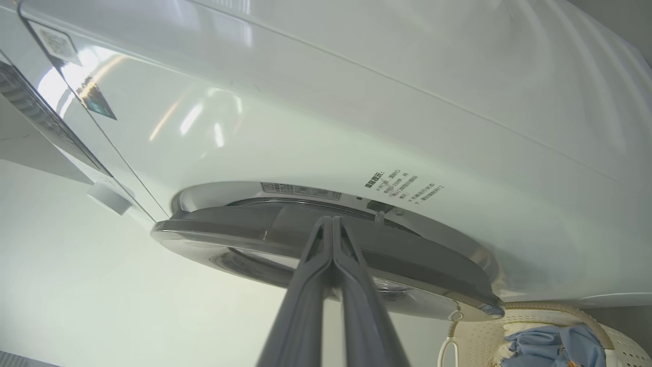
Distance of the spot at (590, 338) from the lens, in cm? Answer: Around 37 centimeters.
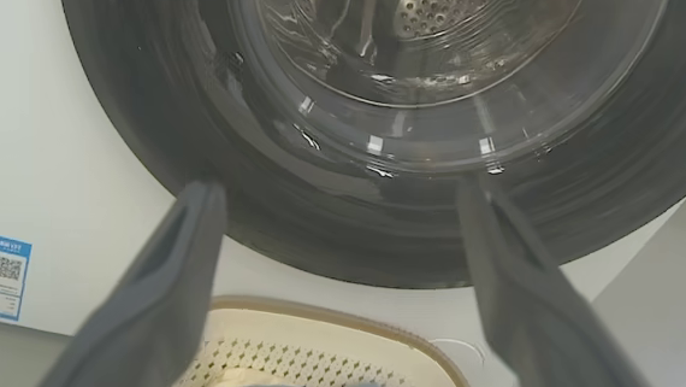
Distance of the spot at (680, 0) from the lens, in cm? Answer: Around 38 centimeters.
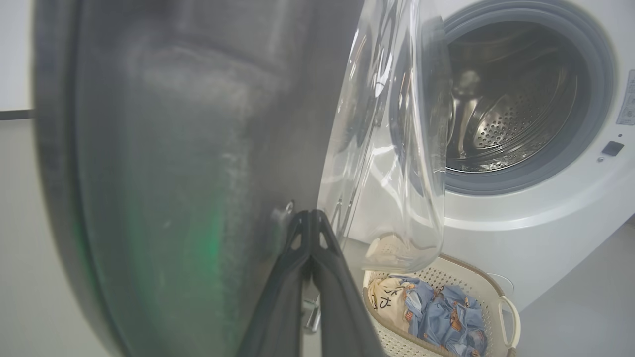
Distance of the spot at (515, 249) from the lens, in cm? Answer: Around 52 centimeters.
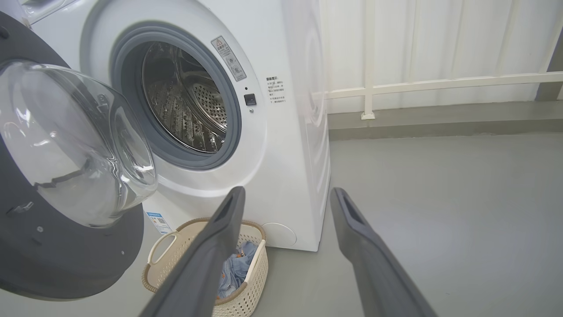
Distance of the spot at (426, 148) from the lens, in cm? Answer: Around 101 centimeters.
